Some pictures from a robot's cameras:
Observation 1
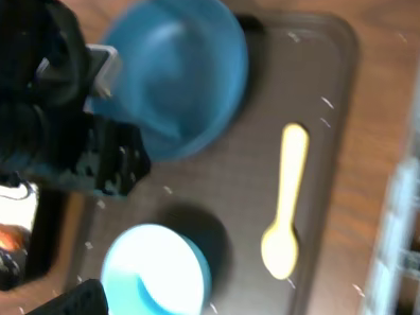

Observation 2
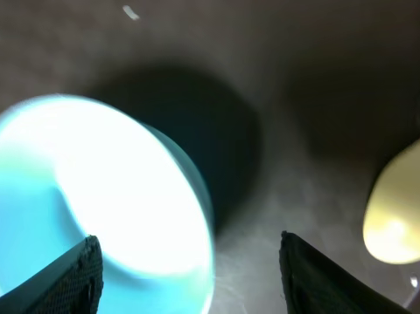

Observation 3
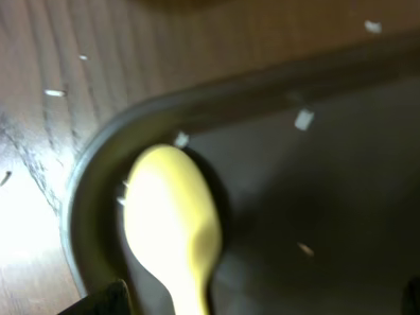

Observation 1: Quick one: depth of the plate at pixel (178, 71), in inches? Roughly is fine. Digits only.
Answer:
17
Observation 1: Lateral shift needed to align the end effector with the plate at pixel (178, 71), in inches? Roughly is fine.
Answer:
left by 4
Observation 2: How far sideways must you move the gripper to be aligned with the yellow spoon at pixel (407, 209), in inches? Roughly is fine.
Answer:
right by 4
